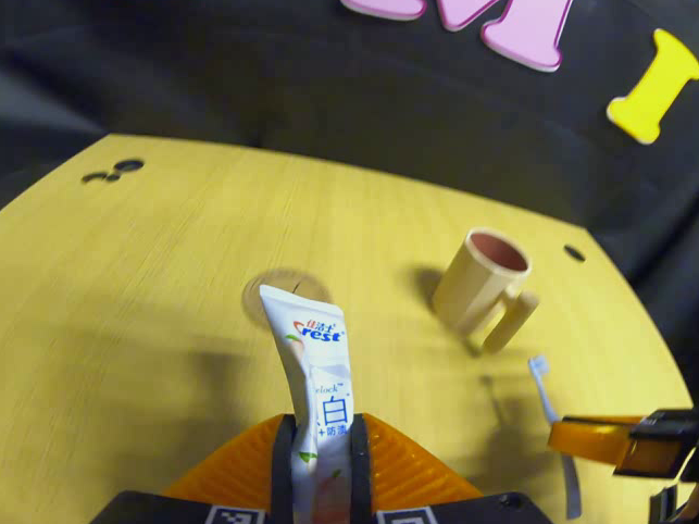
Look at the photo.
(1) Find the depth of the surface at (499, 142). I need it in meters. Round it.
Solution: 0.53
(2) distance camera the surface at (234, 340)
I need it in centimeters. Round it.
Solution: 28
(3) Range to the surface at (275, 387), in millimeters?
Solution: 256
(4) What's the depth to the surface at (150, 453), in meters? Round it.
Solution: 0.18
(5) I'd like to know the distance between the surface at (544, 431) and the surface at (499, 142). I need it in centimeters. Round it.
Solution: 50
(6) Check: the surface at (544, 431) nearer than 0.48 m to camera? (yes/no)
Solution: Yes.
